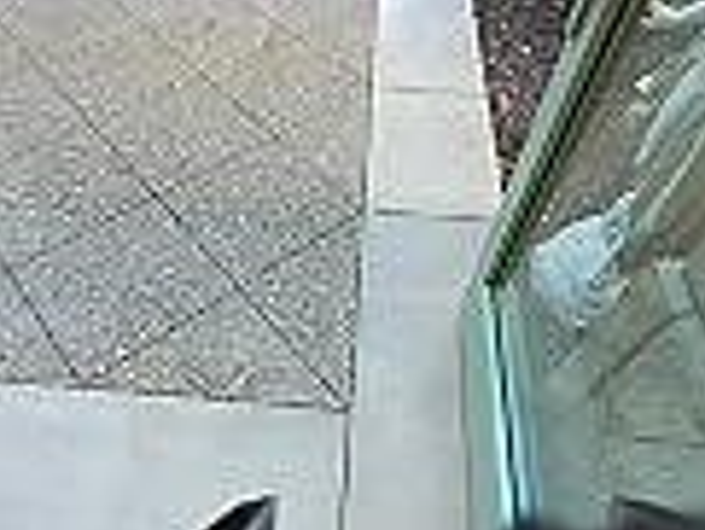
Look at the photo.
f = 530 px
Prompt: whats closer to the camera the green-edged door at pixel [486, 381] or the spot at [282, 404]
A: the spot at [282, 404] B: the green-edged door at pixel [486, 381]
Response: B

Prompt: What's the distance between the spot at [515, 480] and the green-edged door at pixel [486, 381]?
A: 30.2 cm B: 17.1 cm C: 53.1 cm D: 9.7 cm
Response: B

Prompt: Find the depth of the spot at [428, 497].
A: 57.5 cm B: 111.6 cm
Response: B

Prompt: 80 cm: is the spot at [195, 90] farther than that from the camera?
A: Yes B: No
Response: A

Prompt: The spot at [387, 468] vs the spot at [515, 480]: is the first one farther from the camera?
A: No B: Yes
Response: B

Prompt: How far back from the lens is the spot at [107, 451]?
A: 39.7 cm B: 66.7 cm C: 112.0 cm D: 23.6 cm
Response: C

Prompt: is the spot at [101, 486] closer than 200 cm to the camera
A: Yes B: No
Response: A

